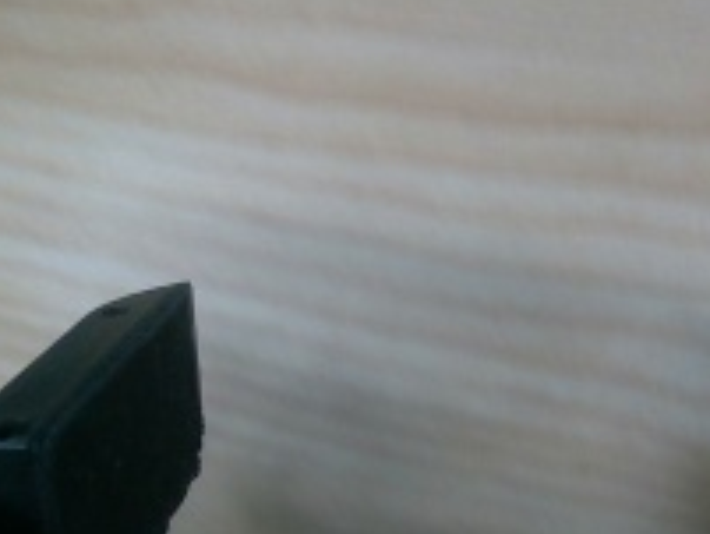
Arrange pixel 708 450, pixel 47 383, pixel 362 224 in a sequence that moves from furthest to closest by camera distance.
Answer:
pixel 362 224, pixel 708 450, pixel 47 383

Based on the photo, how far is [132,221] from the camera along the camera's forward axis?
14.1 cm

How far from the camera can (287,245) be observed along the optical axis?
13.5cm

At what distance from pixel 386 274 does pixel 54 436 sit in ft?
0.237

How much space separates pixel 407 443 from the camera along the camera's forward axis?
0.116 metres

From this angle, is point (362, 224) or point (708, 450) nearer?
point (708, 450)

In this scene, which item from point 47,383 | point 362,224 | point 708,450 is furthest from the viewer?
point 362,224

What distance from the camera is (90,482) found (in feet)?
0.234

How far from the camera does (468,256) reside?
0.427 feet

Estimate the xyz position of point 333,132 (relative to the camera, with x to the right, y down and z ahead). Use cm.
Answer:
(-0.4, -2.5, 14.6)

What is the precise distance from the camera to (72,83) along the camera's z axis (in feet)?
0.522

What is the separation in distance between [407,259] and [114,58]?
77 mm

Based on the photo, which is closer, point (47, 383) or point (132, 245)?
point (47, 383)

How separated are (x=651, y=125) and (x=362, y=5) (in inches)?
2.54

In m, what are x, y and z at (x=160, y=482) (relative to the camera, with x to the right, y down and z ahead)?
(-0.021, 0.024, 0.087)

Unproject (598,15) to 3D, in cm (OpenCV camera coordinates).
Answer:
(5.0, -5.1, 15.4)

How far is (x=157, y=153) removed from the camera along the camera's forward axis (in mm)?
148

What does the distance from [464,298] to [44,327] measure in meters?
0.070

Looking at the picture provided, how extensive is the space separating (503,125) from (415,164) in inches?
0.73

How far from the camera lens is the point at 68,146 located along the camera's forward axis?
0.495 feet

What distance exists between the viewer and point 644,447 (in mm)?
111

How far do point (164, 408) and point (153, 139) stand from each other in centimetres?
7.6

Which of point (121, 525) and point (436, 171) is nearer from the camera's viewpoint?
point (121, 525)
